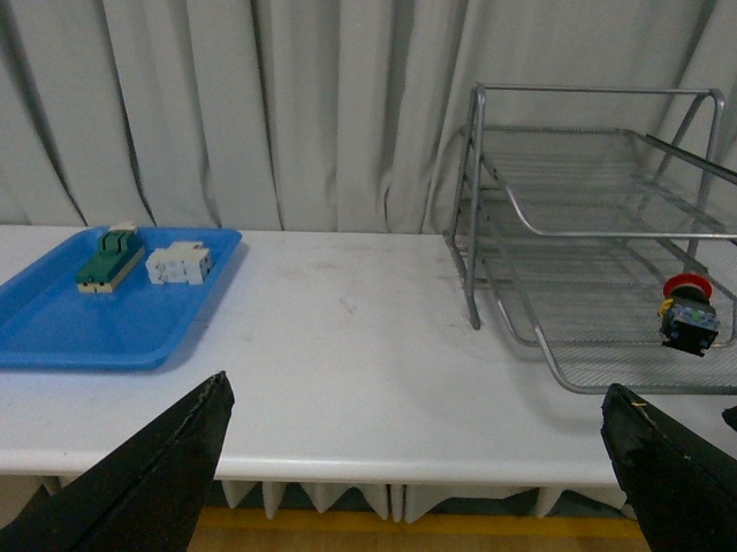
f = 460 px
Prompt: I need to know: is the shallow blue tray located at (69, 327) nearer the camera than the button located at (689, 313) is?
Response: No

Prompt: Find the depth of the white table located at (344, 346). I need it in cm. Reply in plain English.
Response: 52.4 cm from the camera.

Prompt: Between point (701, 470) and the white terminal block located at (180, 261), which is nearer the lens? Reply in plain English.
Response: Point (701, 470), I think.

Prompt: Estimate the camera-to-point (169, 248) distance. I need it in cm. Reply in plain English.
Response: Maybe 64.7 cm.

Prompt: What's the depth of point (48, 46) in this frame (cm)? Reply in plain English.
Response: The depth is 60.2 cm.

